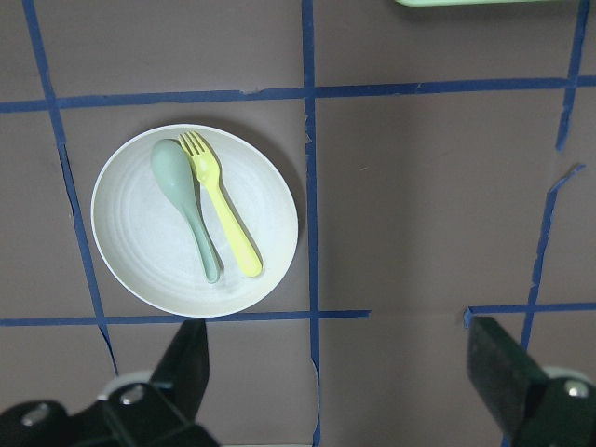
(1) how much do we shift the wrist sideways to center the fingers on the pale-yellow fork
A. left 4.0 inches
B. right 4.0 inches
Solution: A
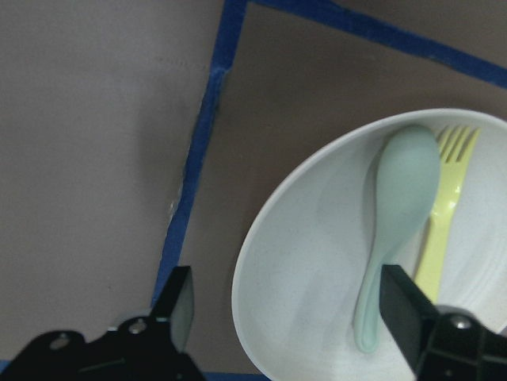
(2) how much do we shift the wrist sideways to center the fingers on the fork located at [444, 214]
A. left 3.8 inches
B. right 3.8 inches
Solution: B
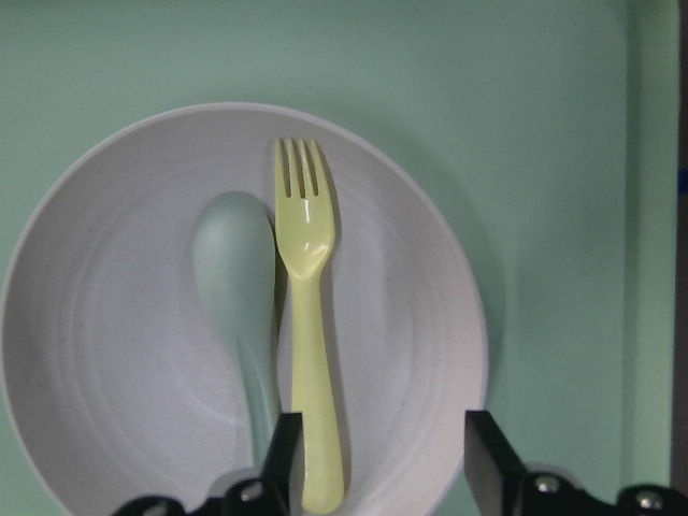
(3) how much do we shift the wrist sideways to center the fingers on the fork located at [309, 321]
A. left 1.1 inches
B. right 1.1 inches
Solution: A
